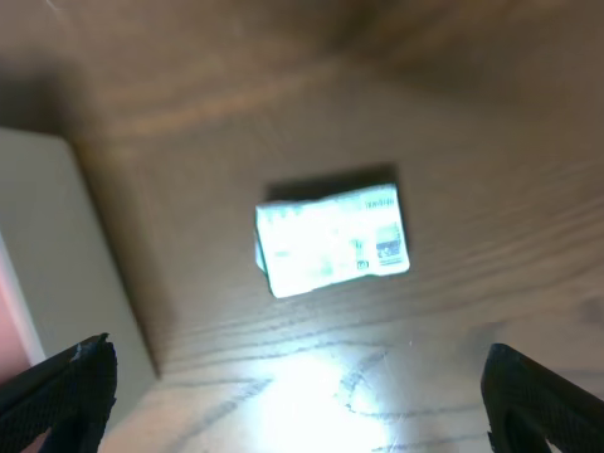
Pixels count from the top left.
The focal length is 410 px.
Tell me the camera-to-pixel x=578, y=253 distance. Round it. About 0.26 metres.
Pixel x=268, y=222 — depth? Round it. About 0.25 metres.
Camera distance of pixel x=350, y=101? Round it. About 0.26 metres.
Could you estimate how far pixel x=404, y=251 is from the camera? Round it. About 0.24 metres.
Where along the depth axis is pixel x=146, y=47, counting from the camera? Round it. About 0.27 metres.
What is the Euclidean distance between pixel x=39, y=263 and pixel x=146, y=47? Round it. About 0.16 metres.
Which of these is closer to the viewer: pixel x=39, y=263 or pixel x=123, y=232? Pixel x=39, y=263.
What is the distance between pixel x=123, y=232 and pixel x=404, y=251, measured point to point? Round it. About 0.19 metres.
